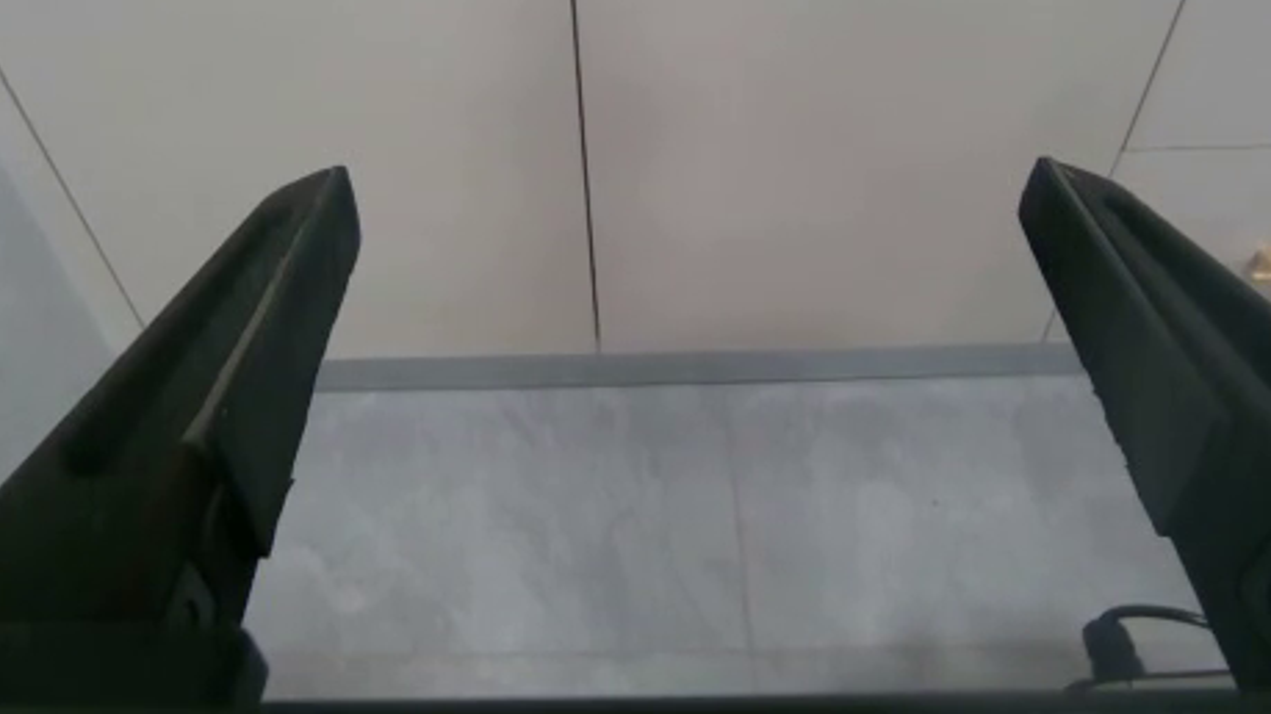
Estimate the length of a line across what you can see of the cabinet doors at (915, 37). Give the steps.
Real size: about 40.9 cm
Edges: (582, 37), (1161, 37)
Size in the image = 1161 - 582 = 579 px
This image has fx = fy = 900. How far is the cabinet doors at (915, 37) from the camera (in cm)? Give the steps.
Depth = focal length * real size / size in the image = 900 * 40.9 / 579 = 63.6 cm
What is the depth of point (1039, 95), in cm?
66.0
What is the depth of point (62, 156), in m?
0.660
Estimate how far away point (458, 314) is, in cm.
80.5
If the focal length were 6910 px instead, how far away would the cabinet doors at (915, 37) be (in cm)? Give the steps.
Depth = focal length * real size / size in the image = 6910 * 40.9 / 579 = 488.1 cm
